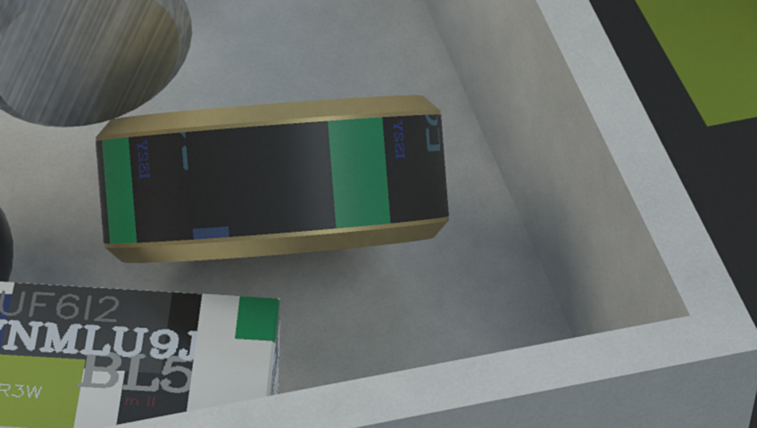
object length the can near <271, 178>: 3 inches
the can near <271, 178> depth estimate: 23 inches
